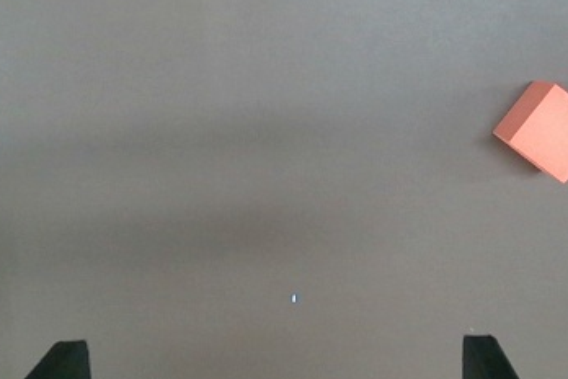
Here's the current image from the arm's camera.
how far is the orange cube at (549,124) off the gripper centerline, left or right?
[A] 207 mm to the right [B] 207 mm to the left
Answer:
[A]
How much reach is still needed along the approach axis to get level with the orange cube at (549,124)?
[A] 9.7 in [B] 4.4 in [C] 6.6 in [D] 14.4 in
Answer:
[D]
